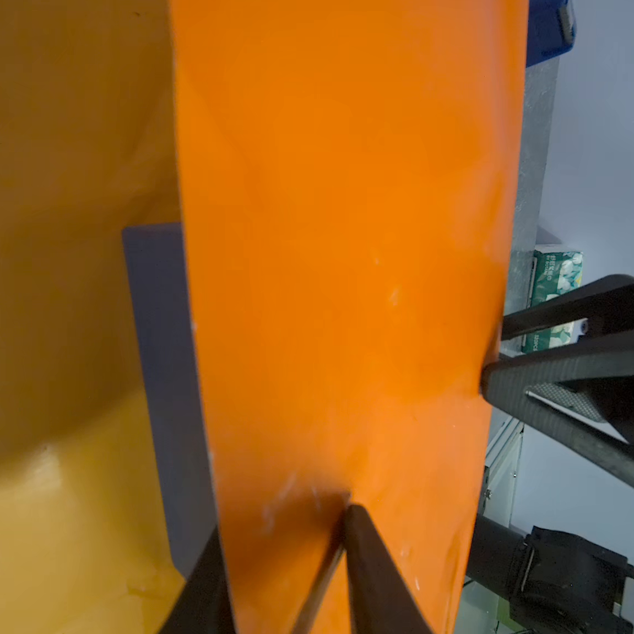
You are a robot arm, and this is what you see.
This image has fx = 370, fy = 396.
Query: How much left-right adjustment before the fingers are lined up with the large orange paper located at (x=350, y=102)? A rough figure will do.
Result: right by 12 mm
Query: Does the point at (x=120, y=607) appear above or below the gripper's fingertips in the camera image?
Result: below
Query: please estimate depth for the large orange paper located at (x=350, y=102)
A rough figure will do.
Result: about 62 mm
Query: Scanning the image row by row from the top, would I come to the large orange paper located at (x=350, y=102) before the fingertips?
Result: yes
